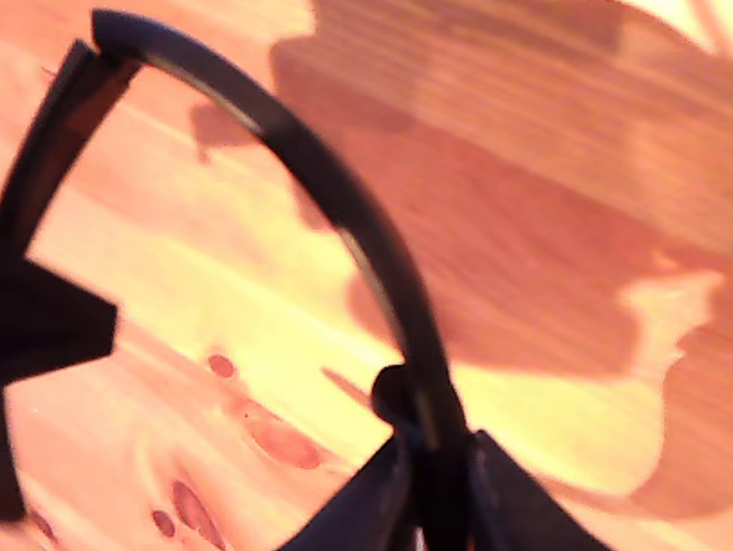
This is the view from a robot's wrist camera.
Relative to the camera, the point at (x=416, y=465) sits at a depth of 117mm.
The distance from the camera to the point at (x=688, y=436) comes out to 233mm.
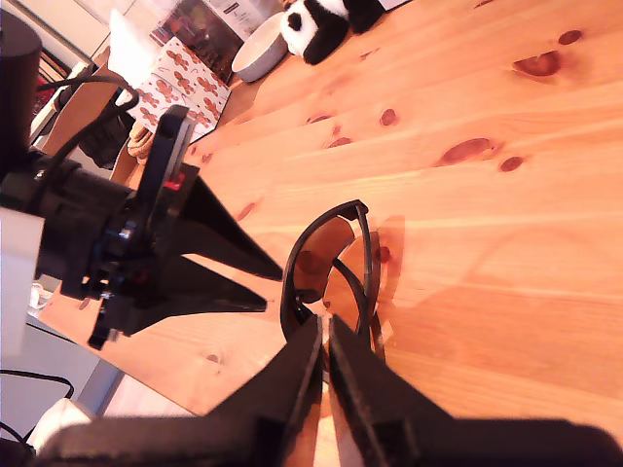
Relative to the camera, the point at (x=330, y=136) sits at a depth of 457mm.
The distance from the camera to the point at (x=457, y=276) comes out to 263mm.
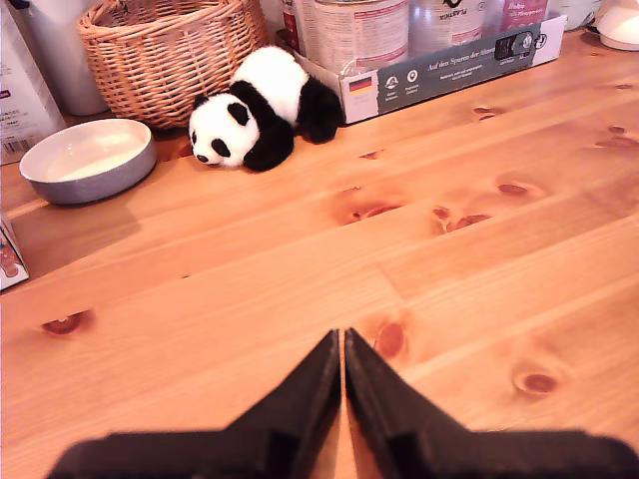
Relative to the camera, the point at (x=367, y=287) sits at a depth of 309mm.
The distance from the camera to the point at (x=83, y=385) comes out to 282mm.
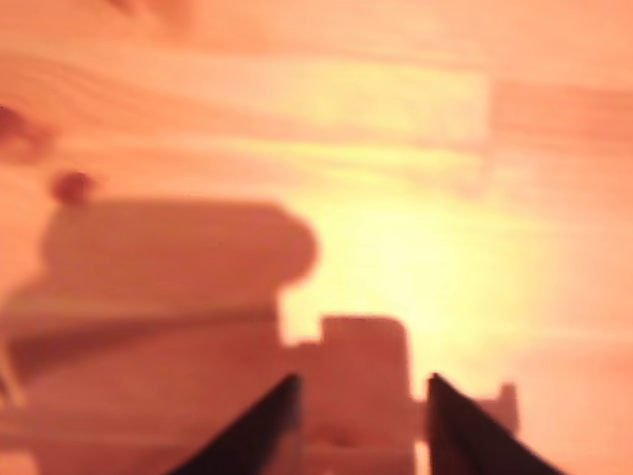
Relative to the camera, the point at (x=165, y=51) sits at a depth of 248mm.
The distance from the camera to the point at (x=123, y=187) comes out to 243mm.
